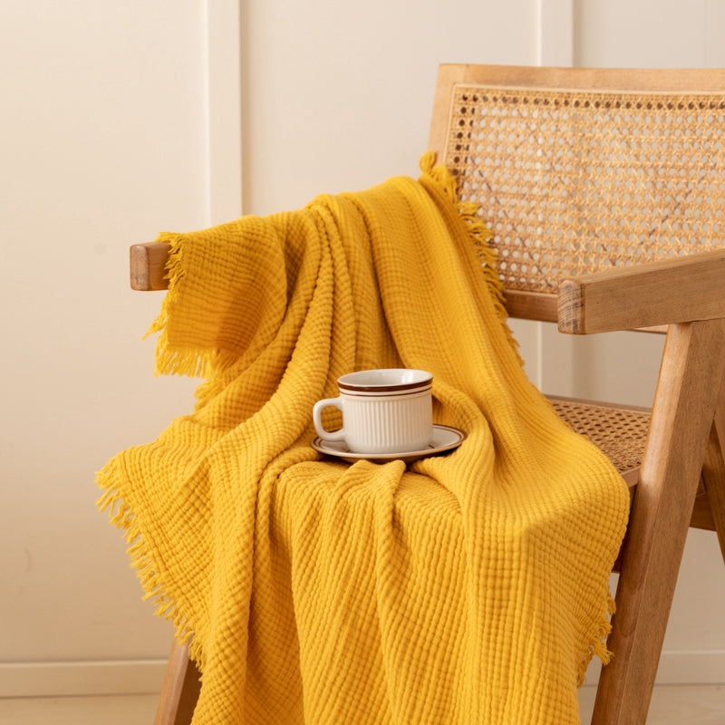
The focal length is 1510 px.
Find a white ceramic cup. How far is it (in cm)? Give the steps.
Pixel: (381, 410)
Opposite edges: (313, 419), (431, 405)
Apparent size = sqrt((431 - 313)**2 + (419 - 405)**2) = 119 px
Real size ~ 11.3 cm
Distance from the camera = focal length * real size / apparent size = 1510 * 11.3 / 119 = 143.4 cm
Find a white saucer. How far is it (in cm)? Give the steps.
Pixel: (435, 447)
Opposite edges: (315, 449), (462, 441)
Apparent size = sqrt((462 - 315)**2 + (449 - 441)**2) = 147 px
Real size ~ 14.3 cm
Distance from the camera = focal length * real size / apparent size = 1510 * 14.3 / 147 = 146.9 cm
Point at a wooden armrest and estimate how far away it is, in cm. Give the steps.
Pixel: (149, 265)
Opposite edges: (146, 291), (151, 242)
Apparent size = sqrt((151 - 146)**2 + (291 - 242)**2) = 49 px
Real size ~ 4.7 cm
Distance from the camera = focal length * real size / apparent size = 1510 * 4.7 / 49 = 144.8 cm
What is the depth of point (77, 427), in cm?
196.8
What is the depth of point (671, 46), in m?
1.926
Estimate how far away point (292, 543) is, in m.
1.363
